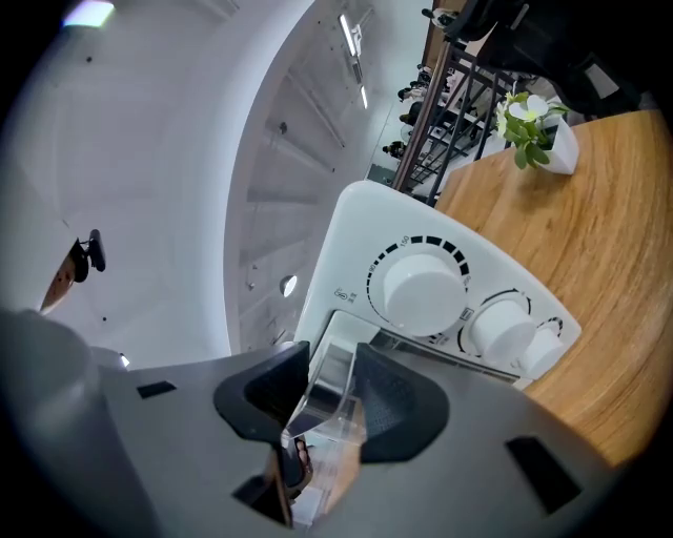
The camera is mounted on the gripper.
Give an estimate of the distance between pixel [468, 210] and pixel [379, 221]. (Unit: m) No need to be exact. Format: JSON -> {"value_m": 0.54}
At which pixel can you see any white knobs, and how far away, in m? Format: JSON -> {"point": [424, 286], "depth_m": 0.06}
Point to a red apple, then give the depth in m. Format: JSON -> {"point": null, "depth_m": null}
